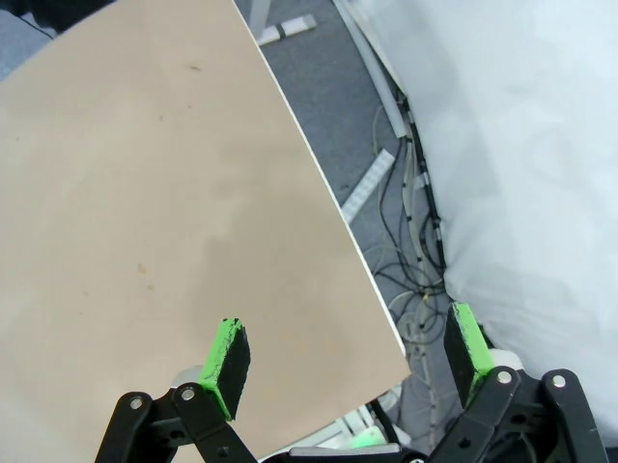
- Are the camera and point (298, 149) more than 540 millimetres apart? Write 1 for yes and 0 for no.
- 0
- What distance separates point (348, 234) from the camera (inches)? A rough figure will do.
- About 14 inches.
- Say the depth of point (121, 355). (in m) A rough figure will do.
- About 0.31 metres.
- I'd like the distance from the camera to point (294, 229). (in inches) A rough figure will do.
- About 14 inches.
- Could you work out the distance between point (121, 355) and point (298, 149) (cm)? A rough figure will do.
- About 28 centimetres.
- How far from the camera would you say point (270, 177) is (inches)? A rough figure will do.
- About 13 inches.
